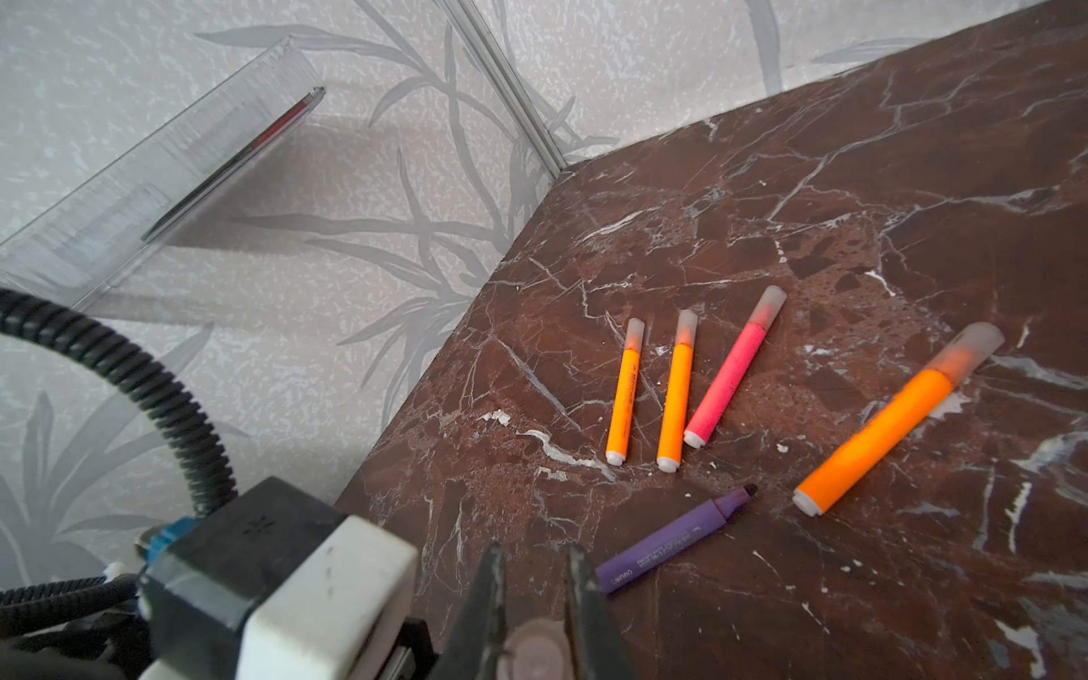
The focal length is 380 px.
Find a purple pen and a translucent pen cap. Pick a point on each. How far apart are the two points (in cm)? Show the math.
Purple pen: pixel (704, 520), depth ≈ 23.2 cm
Translucent pen cap: pixel (768, 305), depth ≈ 29.0 cm
Difference in the image plane ≈ 14.8 cm
Depth difference = 29.0 - 23.2 = 5.8 cm
Distance = √(difference in the image plane² + depth difference²) = √(14.8² + 5.8²) = 15.9 cm
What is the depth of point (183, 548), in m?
0.078
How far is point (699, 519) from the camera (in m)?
0.233
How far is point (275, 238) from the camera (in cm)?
51.8
